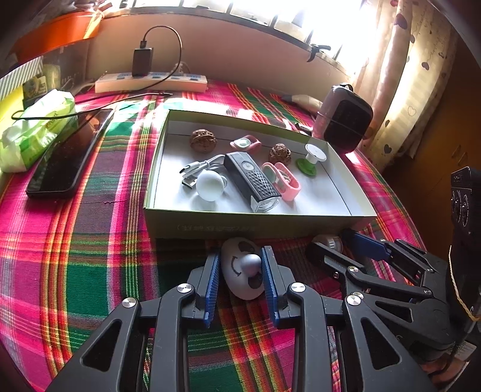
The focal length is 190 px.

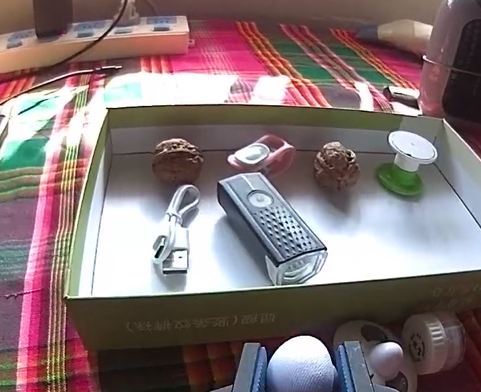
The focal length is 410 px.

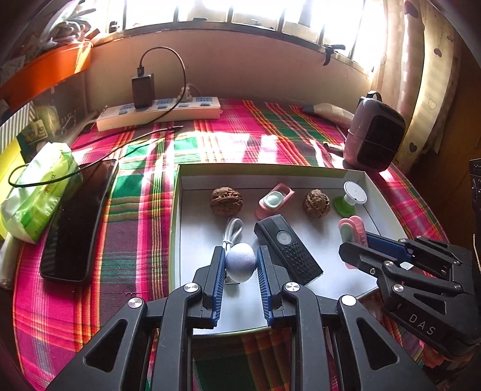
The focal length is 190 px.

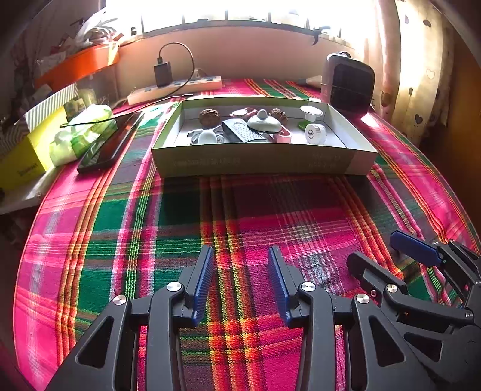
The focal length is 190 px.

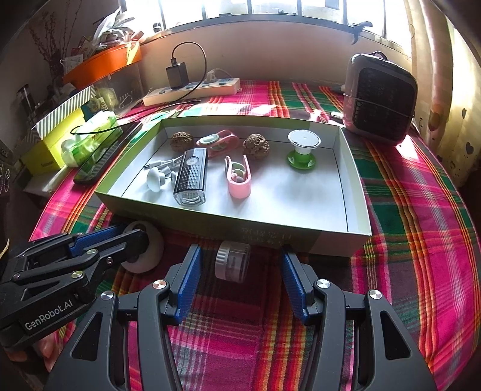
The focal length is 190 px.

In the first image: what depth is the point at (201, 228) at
It's roughly 12.2 centimetres from the lens.

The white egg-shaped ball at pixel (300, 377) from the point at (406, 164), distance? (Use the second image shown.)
They're about 18.6 centimetres apart.

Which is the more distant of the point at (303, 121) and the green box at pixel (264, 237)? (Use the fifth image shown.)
the point at (303, 121)

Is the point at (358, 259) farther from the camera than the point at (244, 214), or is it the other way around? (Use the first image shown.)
The point at (358, 259) is further away.

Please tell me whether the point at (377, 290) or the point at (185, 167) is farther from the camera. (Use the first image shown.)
The farther one is the point at (185, 167).

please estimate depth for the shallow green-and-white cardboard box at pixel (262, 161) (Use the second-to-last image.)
That's 16.7 centimetres.

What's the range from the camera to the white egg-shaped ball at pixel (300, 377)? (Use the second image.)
The camera is 10.1 centimetres from the white egg-shaped ball at pixel (300, 377).

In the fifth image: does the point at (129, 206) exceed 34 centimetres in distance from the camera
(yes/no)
No.

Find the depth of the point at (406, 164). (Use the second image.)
Around 24.9 centimetres.

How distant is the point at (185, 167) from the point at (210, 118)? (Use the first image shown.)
approx 8.8 centimetres

